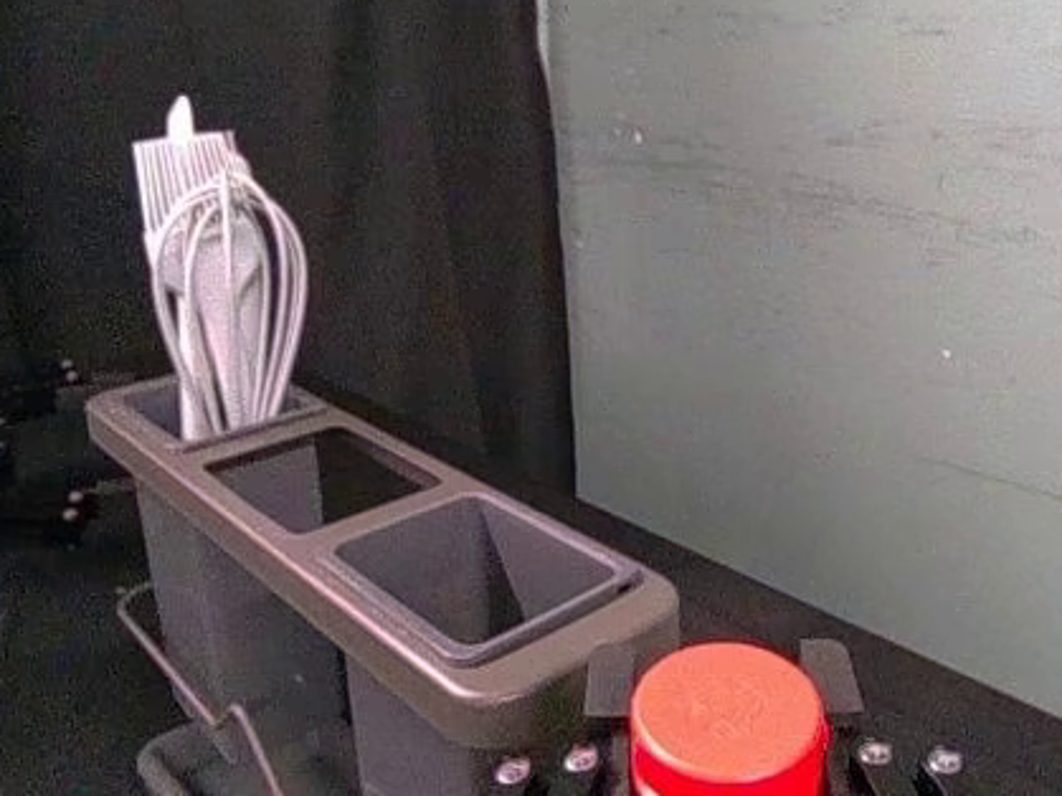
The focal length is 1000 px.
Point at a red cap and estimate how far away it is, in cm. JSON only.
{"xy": [728, 741], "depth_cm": 13.0}
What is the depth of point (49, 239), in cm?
81.0
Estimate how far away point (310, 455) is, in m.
0.309
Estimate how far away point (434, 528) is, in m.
0.265
